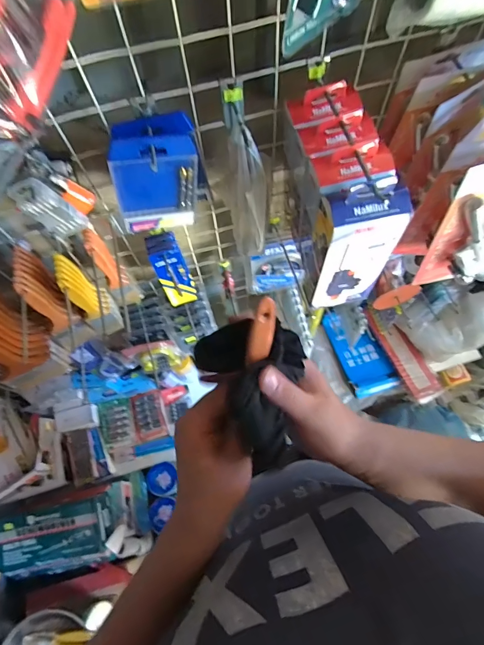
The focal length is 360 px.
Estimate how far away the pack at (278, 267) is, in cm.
71.5
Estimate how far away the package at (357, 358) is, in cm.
110.3
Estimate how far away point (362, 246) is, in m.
0.426
